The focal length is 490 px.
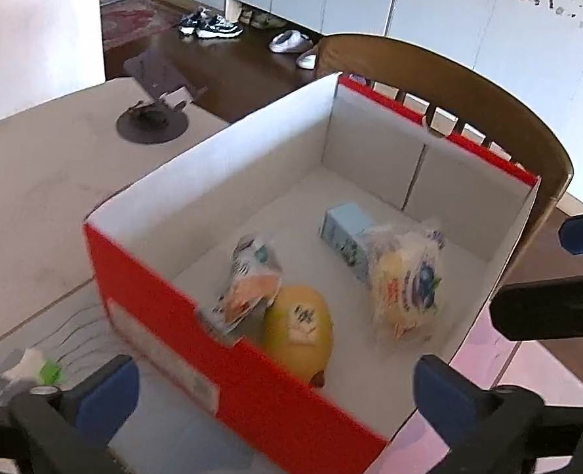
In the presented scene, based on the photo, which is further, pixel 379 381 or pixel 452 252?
pixel 452 252

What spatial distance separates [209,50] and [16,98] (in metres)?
1.415

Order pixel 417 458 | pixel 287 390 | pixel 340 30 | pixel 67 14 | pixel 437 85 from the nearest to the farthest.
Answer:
1. pixel 287 390
2. pixel 417 458
3. pixel 437 85
4. pixel 67 14
5. pixel 340 30

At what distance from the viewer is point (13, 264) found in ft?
1.230

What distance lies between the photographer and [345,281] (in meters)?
0.411

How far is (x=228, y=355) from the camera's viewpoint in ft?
0.812

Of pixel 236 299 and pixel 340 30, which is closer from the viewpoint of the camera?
pixel 236 299

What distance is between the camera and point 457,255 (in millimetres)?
451

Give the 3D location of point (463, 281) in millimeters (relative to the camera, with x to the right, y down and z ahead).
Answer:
(157, 40, 429)

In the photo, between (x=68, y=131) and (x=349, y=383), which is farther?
(x=68, y=131)

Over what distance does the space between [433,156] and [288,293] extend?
19.2 cm

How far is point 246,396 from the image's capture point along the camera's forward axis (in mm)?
261

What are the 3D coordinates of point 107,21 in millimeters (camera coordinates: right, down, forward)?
(-1057, -1248, 2514)

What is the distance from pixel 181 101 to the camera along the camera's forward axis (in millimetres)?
484

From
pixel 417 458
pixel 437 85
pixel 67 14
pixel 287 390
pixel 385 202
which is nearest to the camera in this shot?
pixel 287 390

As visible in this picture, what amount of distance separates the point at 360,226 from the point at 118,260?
215 mm

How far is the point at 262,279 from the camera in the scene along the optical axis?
353mm

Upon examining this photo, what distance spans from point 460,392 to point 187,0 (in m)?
3.058

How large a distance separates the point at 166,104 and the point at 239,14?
7.766ft

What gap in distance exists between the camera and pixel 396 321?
34.7 centimetres

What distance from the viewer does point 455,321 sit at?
0.395 metres

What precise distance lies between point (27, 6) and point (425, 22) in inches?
58.68

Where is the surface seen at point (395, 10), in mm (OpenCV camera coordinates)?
(441, -954, 1895)
